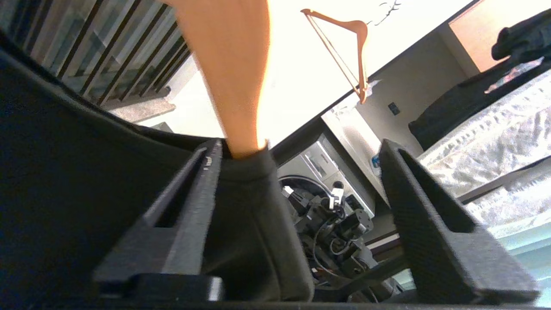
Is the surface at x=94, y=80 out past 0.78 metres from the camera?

yes

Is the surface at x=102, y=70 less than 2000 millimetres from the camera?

yes

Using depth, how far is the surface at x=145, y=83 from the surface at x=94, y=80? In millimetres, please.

Around 349 millimetres.

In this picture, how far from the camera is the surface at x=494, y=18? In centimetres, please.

128.2 centimetres or so.

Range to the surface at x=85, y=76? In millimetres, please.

About 1060 millimetres from the camera.

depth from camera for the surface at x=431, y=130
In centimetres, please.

The surface at x=431, y=130 sits about 108.7 centimetres away.

